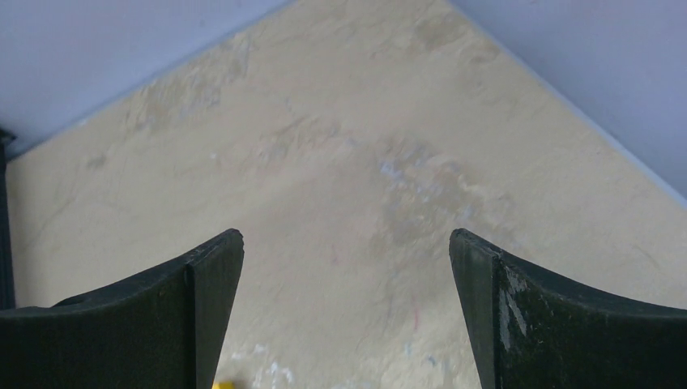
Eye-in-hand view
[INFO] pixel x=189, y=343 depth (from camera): 9.9 cm
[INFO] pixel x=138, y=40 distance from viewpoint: 39.1 cm
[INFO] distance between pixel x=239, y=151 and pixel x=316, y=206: 10.1 cm
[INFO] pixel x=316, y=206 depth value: 29.8 cm
